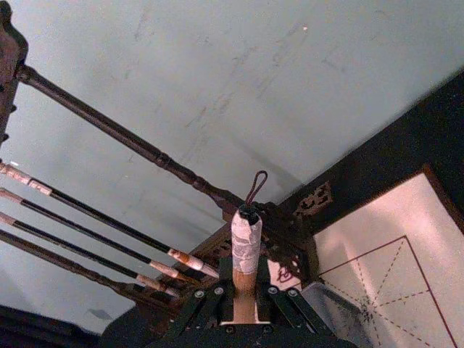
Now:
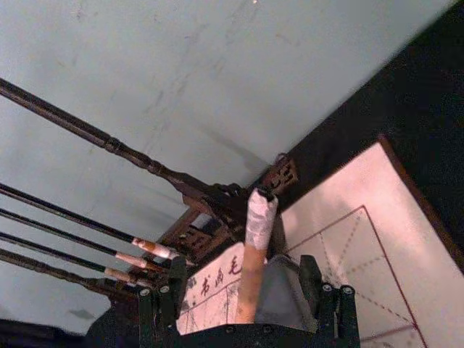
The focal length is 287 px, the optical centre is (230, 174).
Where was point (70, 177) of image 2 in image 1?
[107, 182]
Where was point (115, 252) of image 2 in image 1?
[149, 260]
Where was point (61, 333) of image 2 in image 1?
[79, 331]
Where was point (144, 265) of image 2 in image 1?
[176, 275]
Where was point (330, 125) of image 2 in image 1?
[369, 150]
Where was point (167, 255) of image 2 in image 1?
[200, 267]
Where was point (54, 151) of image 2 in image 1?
[95, 157]
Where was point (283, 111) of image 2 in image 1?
[322, 133]
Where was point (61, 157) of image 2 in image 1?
[102, 163]
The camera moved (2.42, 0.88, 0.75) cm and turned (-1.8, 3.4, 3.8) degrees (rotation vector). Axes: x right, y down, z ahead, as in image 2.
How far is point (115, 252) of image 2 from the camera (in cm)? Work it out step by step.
Match in image 1: (149, 260)
Lens distortion: small
Without the rotation = (149, 260) rotated by (1.8, -3.4, -3.8) degrees = (137, 257)
Shift in x = 137 - 115 = 22 px
Pixels from centre = 137 - 230 = -93 px
Depth = (focal length * move right - pixels from centre * move ahead) / shift = (287 * 2.42 - (-93) * 0.75) / 22 = (694.54 - (-69.75)) / 22 = 764.29 / 22 = 34.7 cm
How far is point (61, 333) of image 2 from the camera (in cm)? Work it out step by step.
Match in image 1: (79, 331)
Lens distortion: small
Without the rotation = (79, 331) rotated by (1.8, -3.4, -3.8) degrees = (70, 335)
Shift in x = 70 - 61 = 9 px, too small to triangulate
Depth ≈ 89.2 cm
